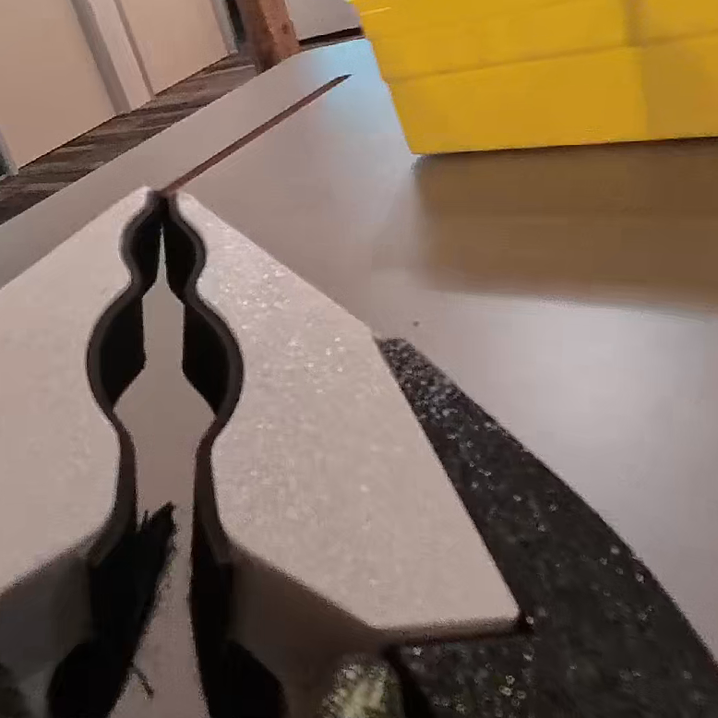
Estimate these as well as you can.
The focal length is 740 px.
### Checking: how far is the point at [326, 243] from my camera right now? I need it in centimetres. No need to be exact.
40 centimetres

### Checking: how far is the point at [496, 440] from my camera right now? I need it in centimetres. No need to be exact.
9 centimetres

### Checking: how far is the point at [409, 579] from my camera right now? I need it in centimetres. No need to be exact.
7 centimetres

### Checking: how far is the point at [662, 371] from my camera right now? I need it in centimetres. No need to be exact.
26 centimetres

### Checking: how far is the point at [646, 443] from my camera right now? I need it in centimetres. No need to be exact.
24 centimetres

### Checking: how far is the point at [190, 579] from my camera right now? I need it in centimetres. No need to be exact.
22 centimetres

